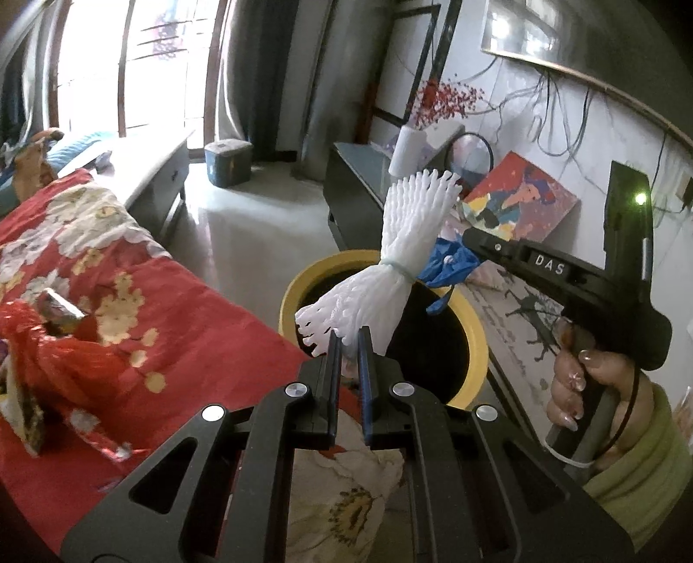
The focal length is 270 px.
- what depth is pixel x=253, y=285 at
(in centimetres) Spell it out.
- one hundred two centimetres
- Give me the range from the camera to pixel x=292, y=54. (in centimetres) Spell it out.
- one hundred thirty-three centimetres
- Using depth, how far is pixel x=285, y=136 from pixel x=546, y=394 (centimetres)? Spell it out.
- two hundred nine centimetres
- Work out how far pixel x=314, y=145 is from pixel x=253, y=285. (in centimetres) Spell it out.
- one hundred eight centimetres
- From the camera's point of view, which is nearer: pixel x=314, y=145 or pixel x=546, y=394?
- pixel x=546, y=394
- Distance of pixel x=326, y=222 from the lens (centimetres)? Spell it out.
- one hundred forty-one centimetres
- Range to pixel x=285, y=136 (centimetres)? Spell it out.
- one hundred seventy-eight centimetres
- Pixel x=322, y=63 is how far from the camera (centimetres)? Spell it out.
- one hundred twenty-four centimetres
